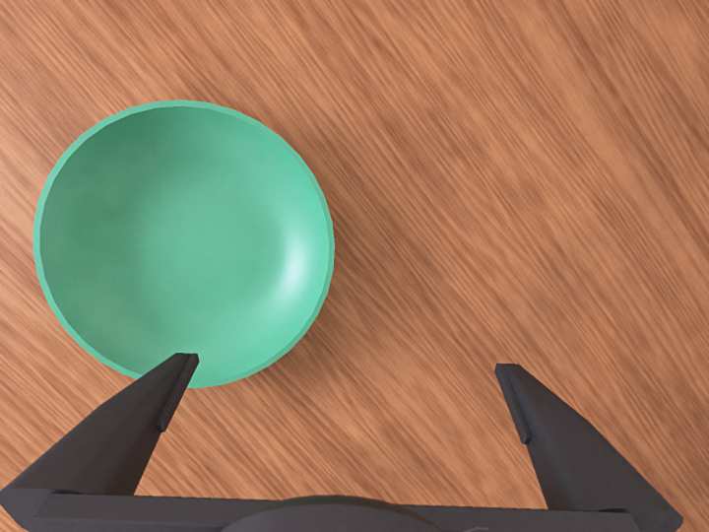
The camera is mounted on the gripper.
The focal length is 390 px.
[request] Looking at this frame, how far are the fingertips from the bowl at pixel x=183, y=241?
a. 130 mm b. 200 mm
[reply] a
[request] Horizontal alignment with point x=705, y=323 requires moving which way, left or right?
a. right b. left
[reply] a
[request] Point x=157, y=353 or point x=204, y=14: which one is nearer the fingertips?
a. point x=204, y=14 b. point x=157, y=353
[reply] b
